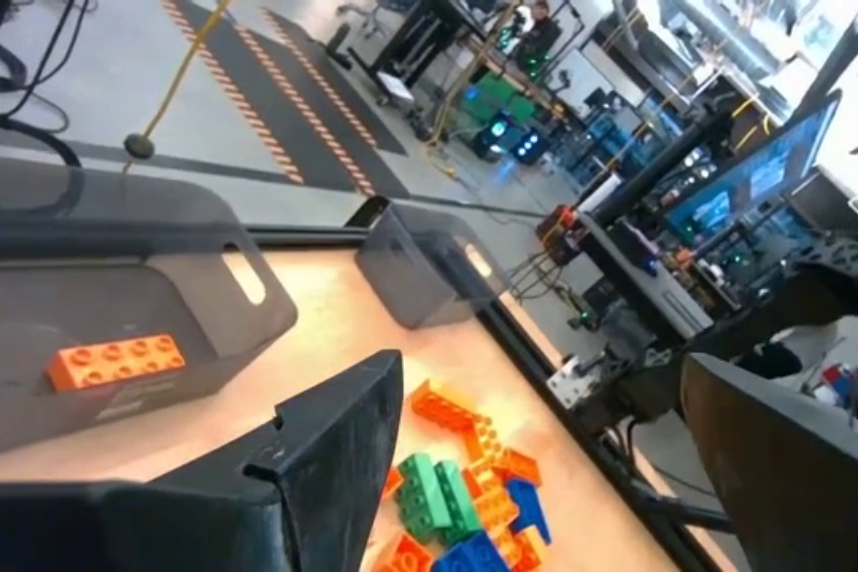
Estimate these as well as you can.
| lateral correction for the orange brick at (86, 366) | left |
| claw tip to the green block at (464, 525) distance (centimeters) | 35 |
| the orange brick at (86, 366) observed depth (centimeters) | 30 |
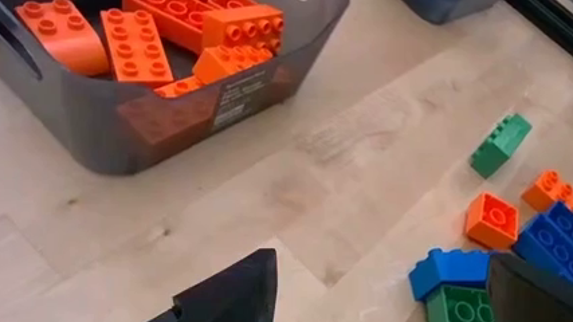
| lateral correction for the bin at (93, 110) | left |
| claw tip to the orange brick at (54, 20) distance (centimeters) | 27 |
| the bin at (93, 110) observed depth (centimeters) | 20 |
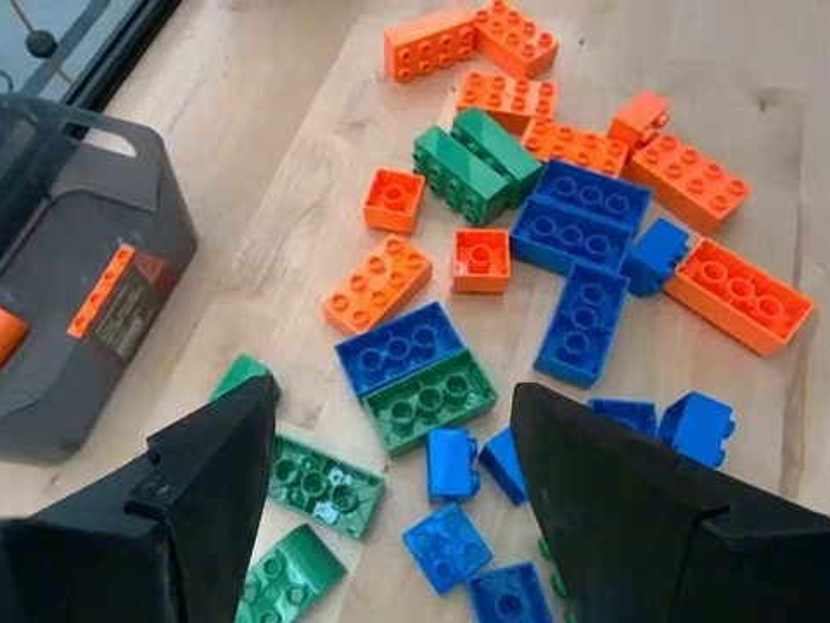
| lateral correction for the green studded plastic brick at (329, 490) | left |
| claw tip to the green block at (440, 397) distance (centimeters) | 19 |
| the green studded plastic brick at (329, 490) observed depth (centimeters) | 29 |
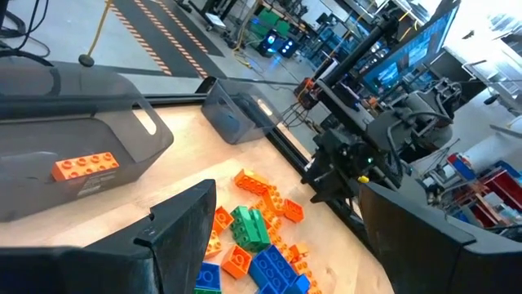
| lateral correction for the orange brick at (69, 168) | left |
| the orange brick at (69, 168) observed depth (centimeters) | 30 |
